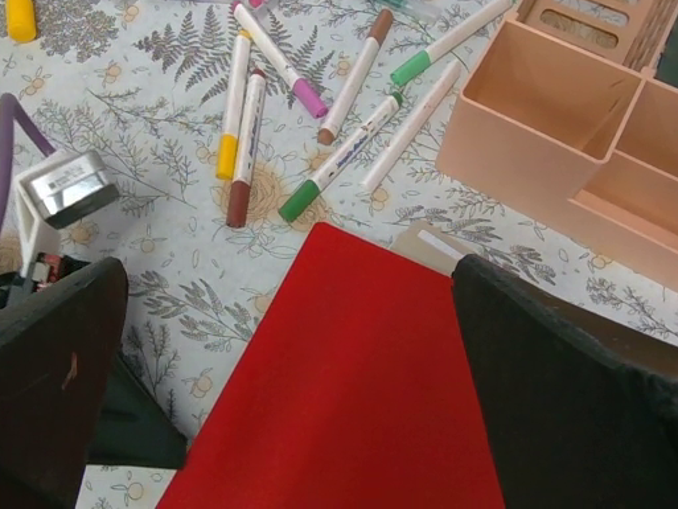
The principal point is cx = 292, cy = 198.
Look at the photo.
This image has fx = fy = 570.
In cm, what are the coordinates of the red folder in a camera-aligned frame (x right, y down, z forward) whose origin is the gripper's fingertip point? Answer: (2.8, 10.5, 15.6)
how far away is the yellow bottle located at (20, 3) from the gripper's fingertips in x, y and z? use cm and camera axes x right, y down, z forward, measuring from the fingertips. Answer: (-21.8, -17.5, 30.8)
